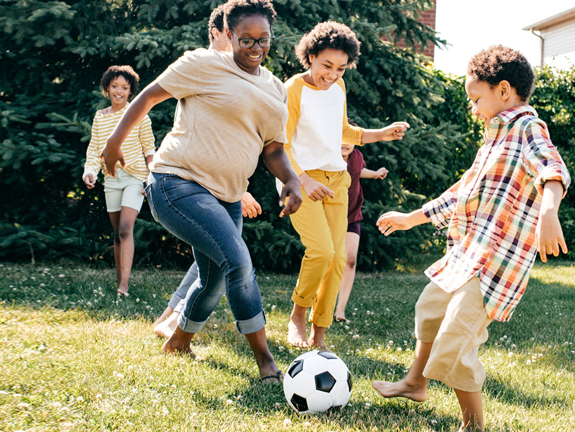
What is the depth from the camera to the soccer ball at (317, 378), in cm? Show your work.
Edges: (282, 382), (352, 382)
Actual size parallel to the image plane ≈ 29.4 cm
Apparent size = 352 − 282 = 70 px
Focal length ≈ 740 px
Distance = focal length × actual size ÷ apparent size = 740 × 29.4 ÷ 70 = 310.8 cm
